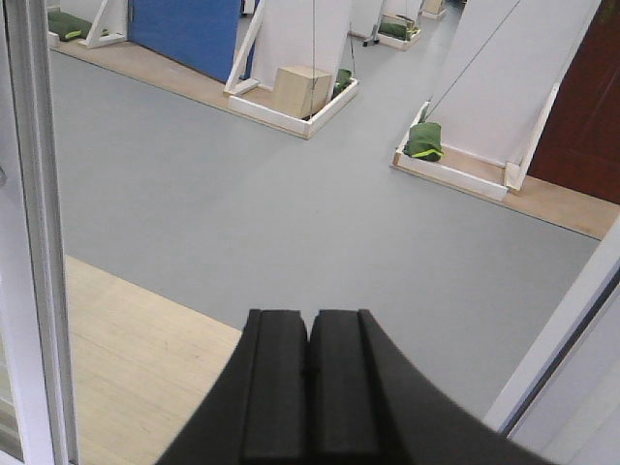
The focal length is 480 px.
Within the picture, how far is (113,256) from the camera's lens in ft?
5.383

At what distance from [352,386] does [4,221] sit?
66.3 centimetres

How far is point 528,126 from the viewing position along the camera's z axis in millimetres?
2953

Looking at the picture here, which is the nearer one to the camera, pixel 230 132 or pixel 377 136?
pixel 230 132

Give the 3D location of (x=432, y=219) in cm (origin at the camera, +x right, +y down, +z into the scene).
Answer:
(59.9, 1.1, 235.6)

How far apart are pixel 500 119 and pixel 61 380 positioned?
2.853 meters

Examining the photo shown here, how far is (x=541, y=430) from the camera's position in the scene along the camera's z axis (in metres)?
0.469

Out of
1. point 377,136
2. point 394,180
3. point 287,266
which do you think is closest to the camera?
point 287,266

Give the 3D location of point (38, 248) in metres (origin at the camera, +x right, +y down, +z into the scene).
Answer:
(-0.359, 0.041, 0.637)

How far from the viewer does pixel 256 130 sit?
2776mm

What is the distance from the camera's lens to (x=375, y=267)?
193.1cm

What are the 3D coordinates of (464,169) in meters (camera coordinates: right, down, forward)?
(0.934, -0.293, 2.920)

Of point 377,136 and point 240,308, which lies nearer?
point 240,308

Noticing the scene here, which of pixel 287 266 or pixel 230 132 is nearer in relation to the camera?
pixel 287 266

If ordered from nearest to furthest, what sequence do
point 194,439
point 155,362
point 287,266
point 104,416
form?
point 194,439, point 104,416, point 155,362, point 287,266

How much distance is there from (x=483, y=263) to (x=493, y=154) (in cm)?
121.2

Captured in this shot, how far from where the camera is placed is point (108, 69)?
3.055 meters

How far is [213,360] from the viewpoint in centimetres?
130.0

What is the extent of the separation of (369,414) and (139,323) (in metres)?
1.436

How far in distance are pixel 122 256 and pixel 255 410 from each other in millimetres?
1699

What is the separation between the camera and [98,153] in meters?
2.186

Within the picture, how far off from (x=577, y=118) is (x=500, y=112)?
426mm

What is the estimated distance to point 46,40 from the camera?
1.667ft
